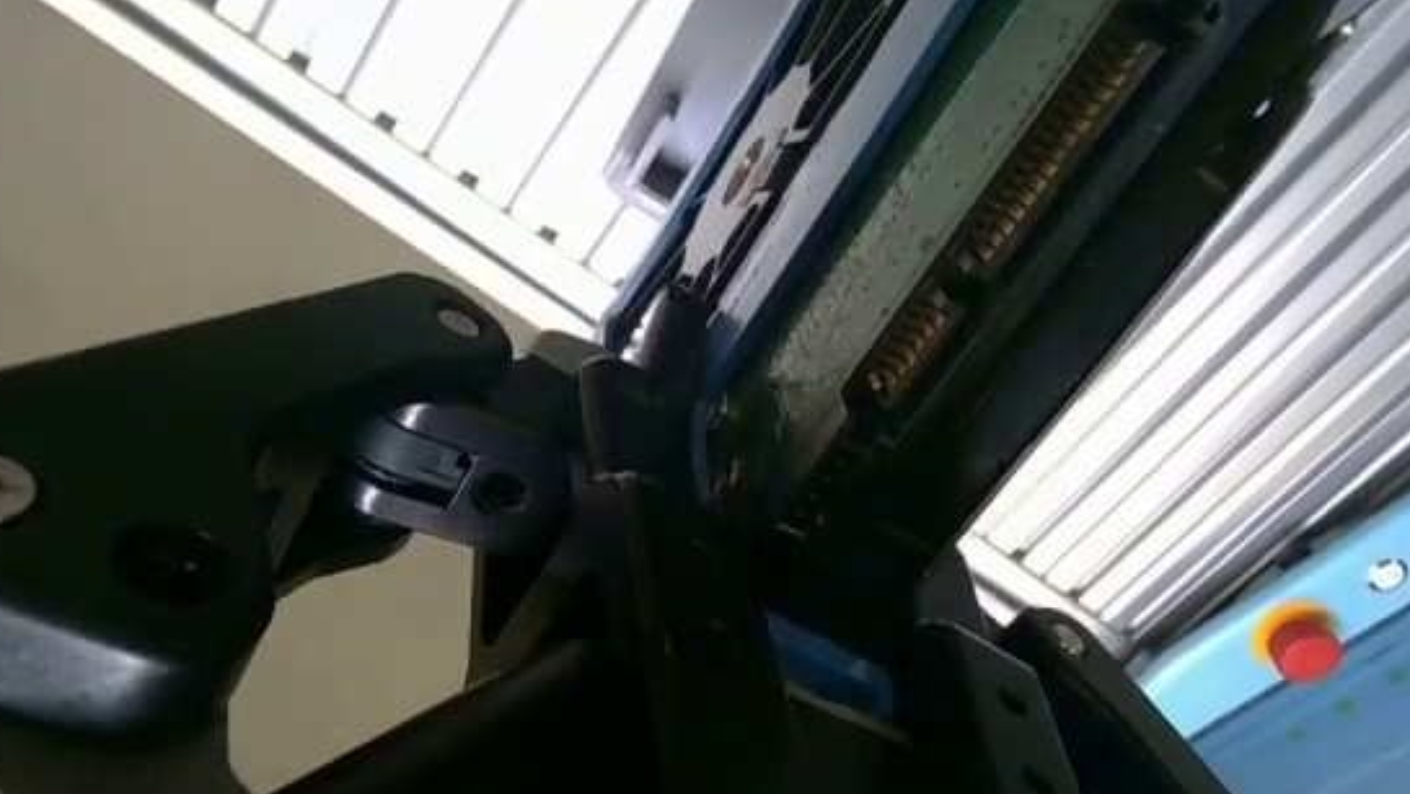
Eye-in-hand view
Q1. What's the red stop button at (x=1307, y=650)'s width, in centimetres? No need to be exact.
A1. 3 cm

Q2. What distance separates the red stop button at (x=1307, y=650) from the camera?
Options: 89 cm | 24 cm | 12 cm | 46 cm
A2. 46 cm

